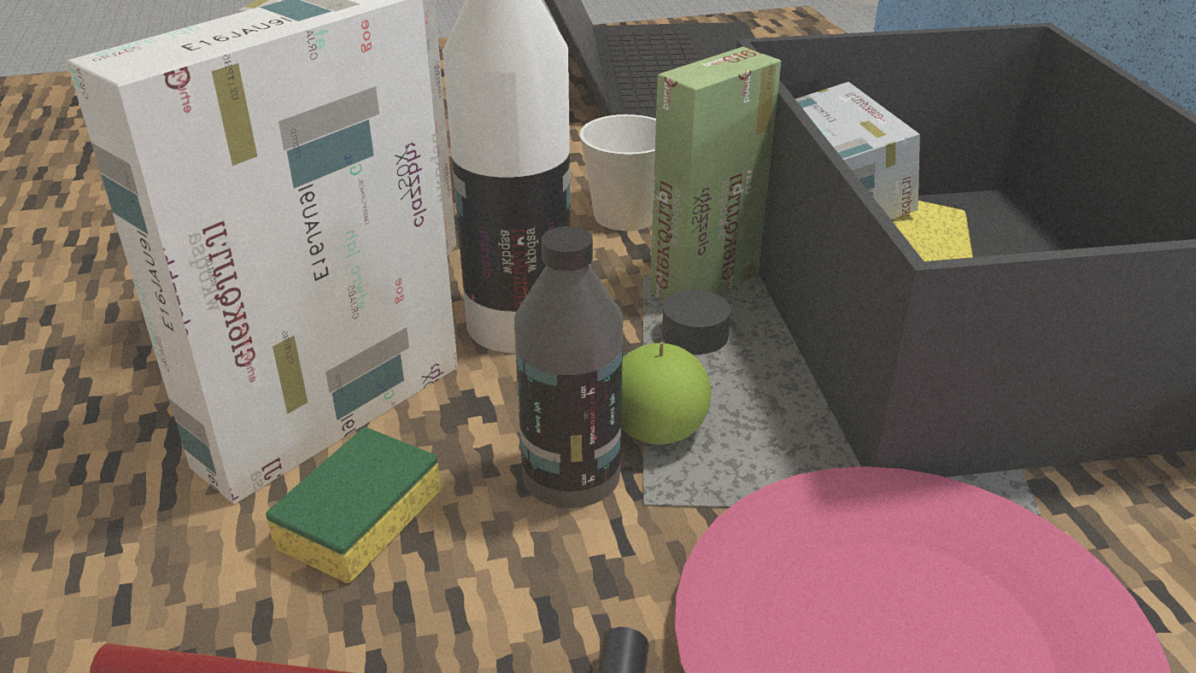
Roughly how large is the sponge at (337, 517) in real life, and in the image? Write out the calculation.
True size ≈ 10.0 cm
Edges: (296, 559), (410, 445)
Size in the image = sqrt((410 - 296)^2 + (559 - 445)^2) = 161 px
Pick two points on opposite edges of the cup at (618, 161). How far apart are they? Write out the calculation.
True size ≈ 11.4 cm
Edges: (618, 115), (618, 230)
Size in the image = 230 - 115 = 115 px
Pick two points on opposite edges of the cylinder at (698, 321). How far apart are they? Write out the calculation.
True size ≈ 5.2 cm
Edges: (663, 320), (729, 323)
Size in the image = sqrt((729 - 663)^2 + (323 - 320)^2) = 66 px
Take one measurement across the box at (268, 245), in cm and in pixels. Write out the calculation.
True size ≈ 20.6 cm
Edges: (135, 286), (440, 194)
Size in the image = sqrt((440 - 135)^2 + (286 - 194)^2) = 319 px
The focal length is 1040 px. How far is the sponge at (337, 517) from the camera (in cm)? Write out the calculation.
Distance = focal length * true size / size in the image = 1040 * 10.0 / 161 = 64.6 cm
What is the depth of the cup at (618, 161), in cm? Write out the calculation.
Distance = focal length * true size / size in the image = 1040 * 11.4 / 115 = 103.1 cm
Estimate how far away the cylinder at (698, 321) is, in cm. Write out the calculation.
Distance = focal length * true size / size in the image = 1040 * 5.2 / 66 = 81.9 cm
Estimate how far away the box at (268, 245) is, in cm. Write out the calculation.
Distance = focal length * true size / size in the image = 1040 * 20.6 / 319 = 67.2 cm
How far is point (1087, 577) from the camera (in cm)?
61.4
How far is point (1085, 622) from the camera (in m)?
0.592
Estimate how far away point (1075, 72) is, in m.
0.916
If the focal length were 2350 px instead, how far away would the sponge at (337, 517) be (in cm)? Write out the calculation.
Distance = focal length * true size / size in the image = 2350 * 10.0 / 161 = 146.0 cm
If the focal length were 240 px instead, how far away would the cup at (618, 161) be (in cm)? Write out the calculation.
Distance = focal length * true size / size in the image = 240 * 11.4 / 115 = 23.8 cm
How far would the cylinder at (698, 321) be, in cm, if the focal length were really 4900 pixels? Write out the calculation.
Distance = focal length * true size / size in the image = 4900 * 5.2 / 66 = 386.1 cm
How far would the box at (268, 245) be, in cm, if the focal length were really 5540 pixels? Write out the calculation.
Distance = focal length * true size / size in the image = 5540 * 20.6 / 319 = 357.8 cm
